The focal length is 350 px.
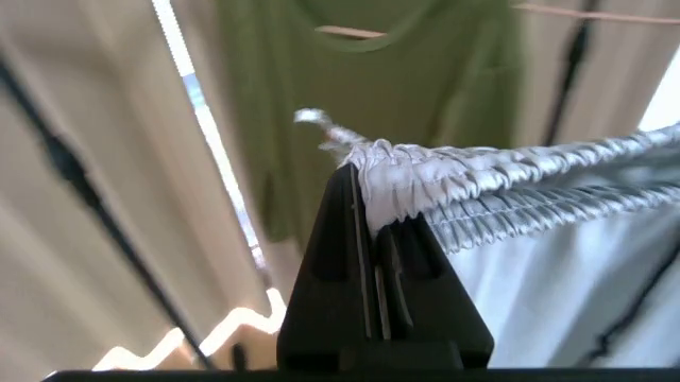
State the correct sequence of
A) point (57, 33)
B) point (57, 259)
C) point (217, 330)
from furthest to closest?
point (217, 330) > point (57, 259) > point (57, 33)

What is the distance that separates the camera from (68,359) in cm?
85.4

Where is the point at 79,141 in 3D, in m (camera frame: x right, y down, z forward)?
(-0.436, -0.083, 0.582)

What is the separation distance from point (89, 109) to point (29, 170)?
146mm

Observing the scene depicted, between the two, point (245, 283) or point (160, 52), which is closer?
point (160, 52)

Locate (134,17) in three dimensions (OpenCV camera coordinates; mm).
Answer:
(-297, -256, 505)

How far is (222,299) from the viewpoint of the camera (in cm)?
91.8

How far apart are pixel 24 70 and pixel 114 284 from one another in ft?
1.53

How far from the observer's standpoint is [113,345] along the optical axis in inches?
34.66

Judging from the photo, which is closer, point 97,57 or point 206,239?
point 97,57

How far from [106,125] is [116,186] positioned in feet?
0.41

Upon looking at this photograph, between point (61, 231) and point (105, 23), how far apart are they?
401 mm

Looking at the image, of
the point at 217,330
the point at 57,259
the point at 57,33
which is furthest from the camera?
the point at 217,330

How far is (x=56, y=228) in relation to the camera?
0.64 metres

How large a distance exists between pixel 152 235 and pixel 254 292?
32.4 centimetres

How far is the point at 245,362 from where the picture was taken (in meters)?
0.96

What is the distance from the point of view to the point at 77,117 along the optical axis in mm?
559

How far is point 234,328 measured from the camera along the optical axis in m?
1.00

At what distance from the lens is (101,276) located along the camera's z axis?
0.74 m

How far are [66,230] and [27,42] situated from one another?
1.113ft

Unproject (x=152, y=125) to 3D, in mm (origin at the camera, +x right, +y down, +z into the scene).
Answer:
(-323, -114, 606)

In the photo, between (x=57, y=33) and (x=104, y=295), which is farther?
(x=104, y=295)

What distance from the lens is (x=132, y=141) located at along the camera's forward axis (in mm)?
612
